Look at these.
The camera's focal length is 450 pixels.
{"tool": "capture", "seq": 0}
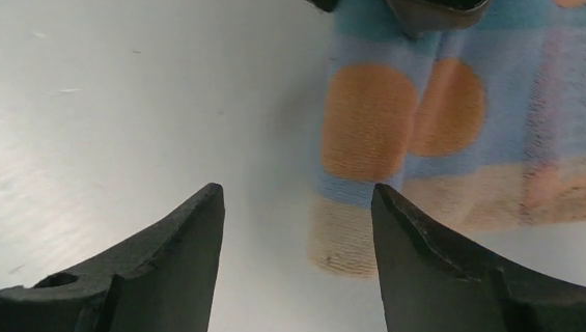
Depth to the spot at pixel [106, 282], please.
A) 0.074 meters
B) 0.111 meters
A
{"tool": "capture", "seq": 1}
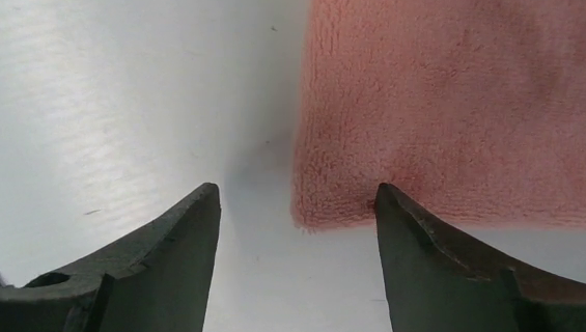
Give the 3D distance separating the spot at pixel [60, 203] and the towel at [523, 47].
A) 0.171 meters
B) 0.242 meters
A
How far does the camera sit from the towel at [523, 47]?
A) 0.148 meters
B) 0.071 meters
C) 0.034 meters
A
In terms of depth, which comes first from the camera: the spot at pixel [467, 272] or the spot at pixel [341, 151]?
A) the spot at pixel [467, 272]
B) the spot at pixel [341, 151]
A
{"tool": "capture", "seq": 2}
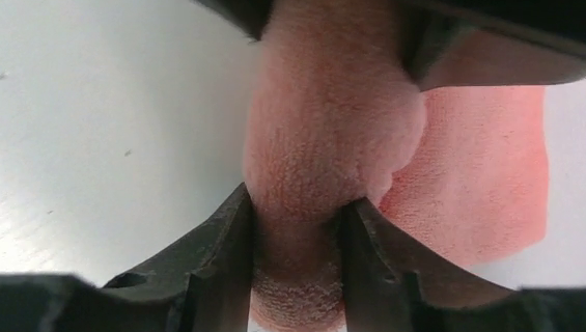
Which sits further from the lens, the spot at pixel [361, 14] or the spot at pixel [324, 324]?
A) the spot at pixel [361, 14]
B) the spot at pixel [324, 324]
B
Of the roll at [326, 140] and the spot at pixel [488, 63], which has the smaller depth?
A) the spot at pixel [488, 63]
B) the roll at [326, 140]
A
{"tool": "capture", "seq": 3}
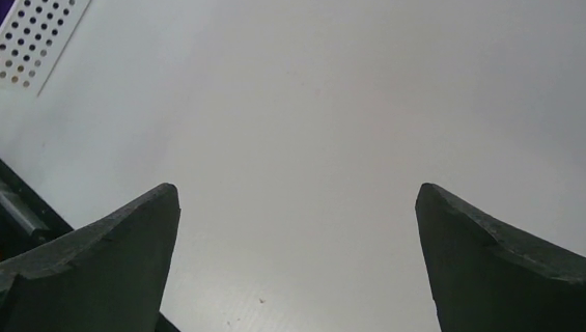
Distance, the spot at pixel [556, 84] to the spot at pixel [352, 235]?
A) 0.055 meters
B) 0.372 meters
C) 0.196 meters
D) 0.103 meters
C
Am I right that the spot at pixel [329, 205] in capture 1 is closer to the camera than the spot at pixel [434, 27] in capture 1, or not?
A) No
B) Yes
A
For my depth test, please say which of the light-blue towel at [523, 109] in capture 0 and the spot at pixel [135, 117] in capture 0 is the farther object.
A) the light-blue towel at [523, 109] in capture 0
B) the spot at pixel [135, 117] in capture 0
A
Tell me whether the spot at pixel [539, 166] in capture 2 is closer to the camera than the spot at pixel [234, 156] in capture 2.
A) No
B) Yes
A
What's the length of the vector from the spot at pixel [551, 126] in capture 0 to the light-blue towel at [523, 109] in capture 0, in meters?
0.019 meters
